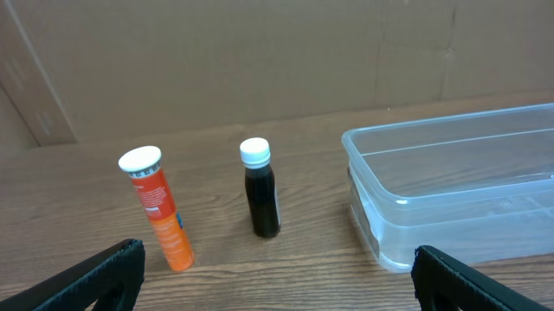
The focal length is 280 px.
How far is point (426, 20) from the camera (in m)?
0.542
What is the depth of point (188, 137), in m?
0.583
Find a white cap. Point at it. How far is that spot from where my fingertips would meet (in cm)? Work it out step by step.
Where the fingertips would meet: at (275, 256), depth ≈ 9.5 cm
White cap: at (254, 146), depth ≈ 28.0 cm
Ahead = object depth - fingertip depth = 28.0 - 9.5 = 18.5 cm
Right of the fingertips ≈ -2.3 cm
Down from the fingertips ≈ -4.4 cm
Total distance = √(ahead² + right² + down²) = √(18.5² + (-2.3)² + (-4.4)²) = 19.2 cm
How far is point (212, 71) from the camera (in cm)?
56.7
